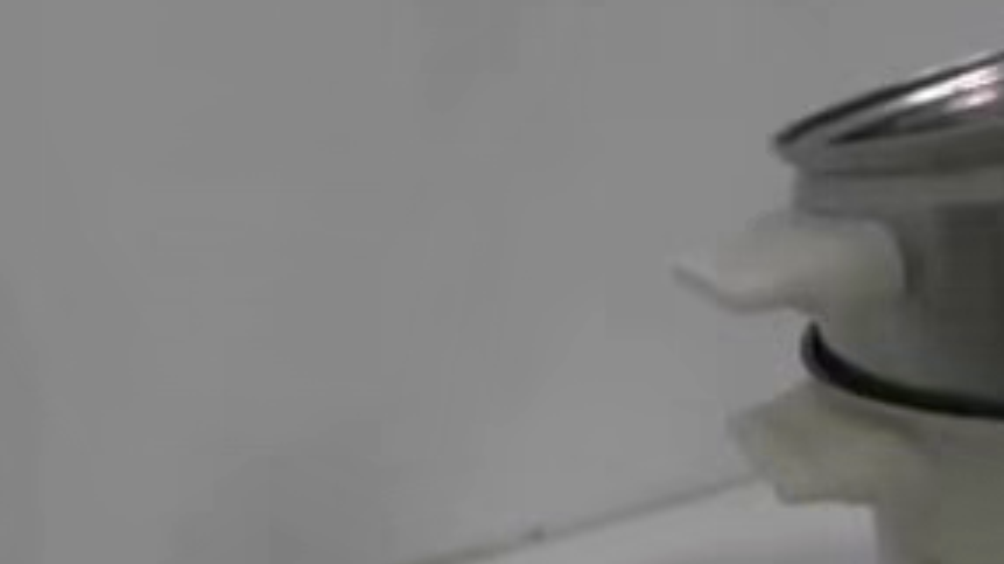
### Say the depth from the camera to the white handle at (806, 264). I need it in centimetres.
31 centimetres

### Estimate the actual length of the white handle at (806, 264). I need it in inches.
2 inches

